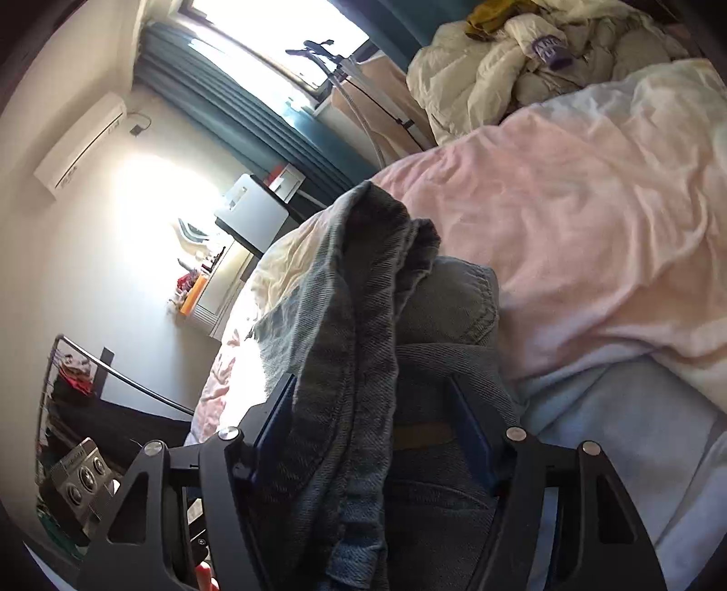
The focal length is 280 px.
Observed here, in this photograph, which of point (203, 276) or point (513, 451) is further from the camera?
point (203, 276)

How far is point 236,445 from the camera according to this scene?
69 mm

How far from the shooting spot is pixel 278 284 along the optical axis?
1.761 feet

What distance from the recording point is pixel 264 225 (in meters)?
1.265

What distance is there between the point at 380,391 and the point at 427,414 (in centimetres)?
2.3

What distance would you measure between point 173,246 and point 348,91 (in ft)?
4.420

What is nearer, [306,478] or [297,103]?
[306,478]

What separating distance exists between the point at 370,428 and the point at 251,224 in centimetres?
132.5

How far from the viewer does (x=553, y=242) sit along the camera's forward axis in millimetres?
165

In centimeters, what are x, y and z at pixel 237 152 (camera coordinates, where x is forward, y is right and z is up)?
(164.5, -96.7, 112.1)

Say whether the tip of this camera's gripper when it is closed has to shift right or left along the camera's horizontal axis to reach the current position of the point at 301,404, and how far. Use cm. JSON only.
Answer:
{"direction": "left", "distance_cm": 2.6}

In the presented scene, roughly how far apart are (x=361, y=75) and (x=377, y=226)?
110.9 centimetres

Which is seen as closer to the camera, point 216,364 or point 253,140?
point 216,364

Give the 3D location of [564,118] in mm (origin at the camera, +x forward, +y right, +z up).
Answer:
(182, 198, 190)

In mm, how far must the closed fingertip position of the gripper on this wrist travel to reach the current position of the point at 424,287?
55

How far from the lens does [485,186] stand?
0.241m

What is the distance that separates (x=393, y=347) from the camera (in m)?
0.104

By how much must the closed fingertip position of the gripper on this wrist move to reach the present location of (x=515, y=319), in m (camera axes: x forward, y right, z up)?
(0.040, 0.097, 0.027)

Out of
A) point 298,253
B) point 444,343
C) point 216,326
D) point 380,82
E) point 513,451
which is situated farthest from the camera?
point 216,326

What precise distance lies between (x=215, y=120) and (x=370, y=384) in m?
2.110

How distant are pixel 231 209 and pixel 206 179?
769 mm

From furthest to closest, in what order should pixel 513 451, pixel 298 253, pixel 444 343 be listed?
pixel 298 253, pixel 444 343, pixel 513 451

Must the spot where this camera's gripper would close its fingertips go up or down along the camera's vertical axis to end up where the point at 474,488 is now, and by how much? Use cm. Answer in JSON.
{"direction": "down", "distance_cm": 3.4}

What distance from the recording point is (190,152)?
4.762 feet

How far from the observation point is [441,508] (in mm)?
83

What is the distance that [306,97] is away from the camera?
1.308 metres

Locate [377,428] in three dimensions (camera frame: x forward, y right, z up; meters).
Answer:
(0.091, 0.003, -0.043)
